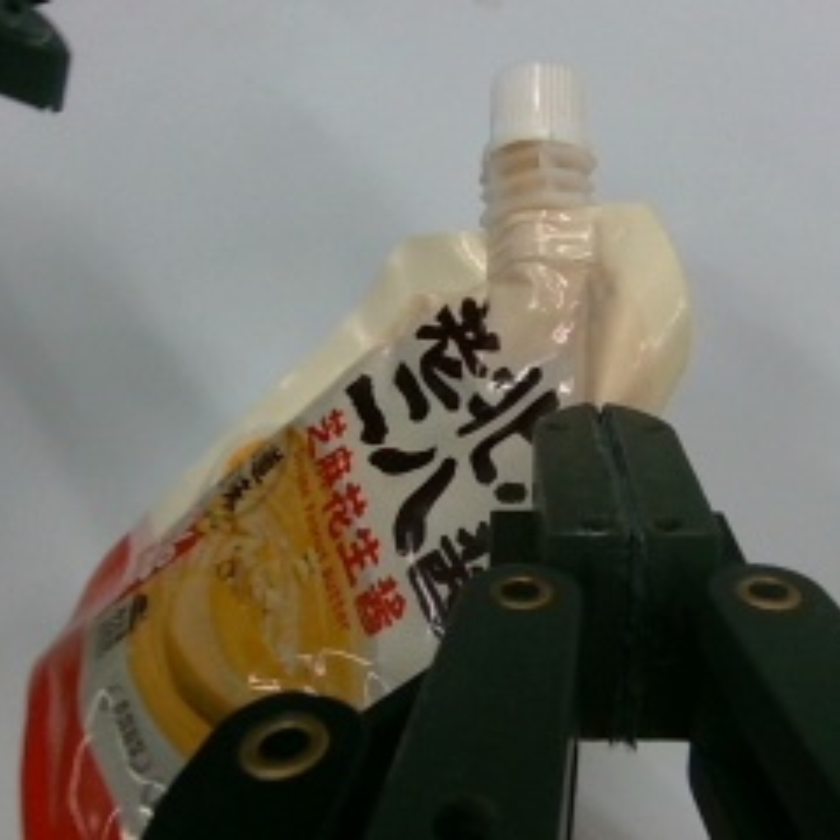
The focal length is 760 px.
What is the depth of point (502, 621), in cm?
6.6
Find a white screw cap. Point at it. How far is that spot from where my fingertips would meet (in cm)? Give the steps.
Where the fingertips would meet: at (590, 463), depth ≈ 11.2 cm
White screw cap: at (540, 92), depth ≈ 11.5 cm
Ahead = object depth − fingertip depth = 11.5 − 11.2 = 0.3 cm
Right of the fingertips ≈ -0.7 cm
Down from the fingertips ≈ -5.6 cm
Total distance = √(ahead² + right² + down²) = √(0.3² + (-0.7)² + (-5.6)²) = 5.7 cm
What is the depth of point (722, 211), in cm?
23.9
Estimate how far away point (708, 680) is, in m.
0.074
